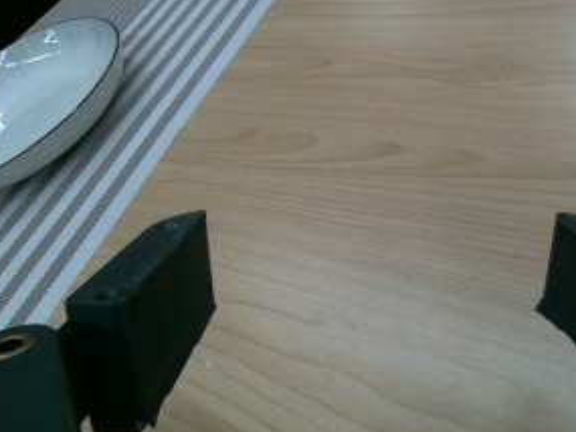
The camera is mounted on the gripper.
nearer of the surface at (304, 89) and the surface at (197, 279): surface at (197, 279)
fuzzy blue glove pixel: Not in the image
